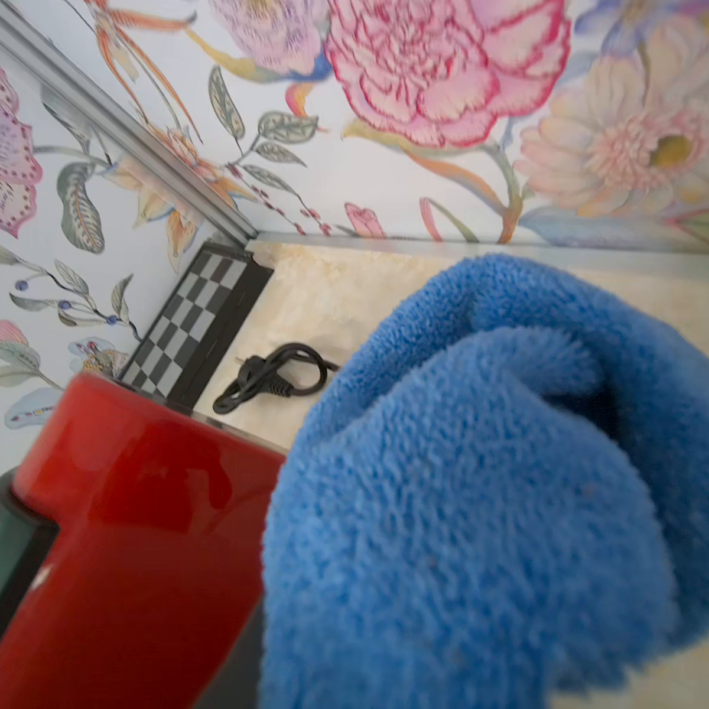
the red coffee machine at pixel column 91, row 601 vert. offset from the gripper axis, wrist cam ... 82 mm down
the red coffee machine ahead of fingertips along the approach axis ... 42 mm
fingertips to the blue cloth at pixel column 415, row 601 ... 50 mm
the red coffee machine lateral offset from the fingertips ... 115 mm to the left
